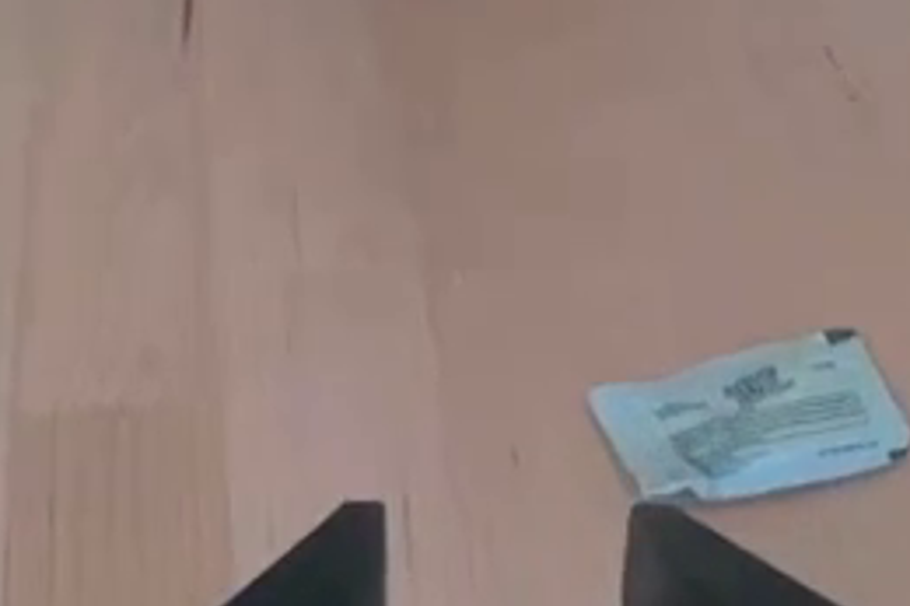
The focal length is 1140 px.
1. What size is the pale green packet at (778,418) along its longest edge?
Roughly 5.8cm
